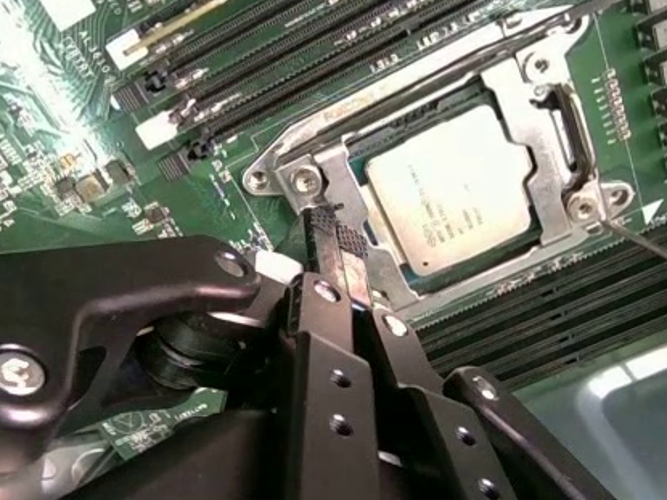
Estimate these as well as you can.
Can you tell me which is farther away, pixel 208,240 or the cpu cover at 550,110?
The cpu cover at 550,110, it's more distant.
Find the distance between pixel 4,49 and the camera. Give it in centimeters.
16.2 centimeters from the camera.
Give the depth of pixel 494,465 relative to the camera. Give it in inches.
Maybe 3.7 inches.
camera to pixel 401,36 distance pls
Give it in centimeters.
Close to 17.2 centimeters.
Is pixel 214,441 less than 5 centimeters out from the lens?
No
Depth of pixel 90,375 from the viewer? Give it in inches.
3.8 inches.
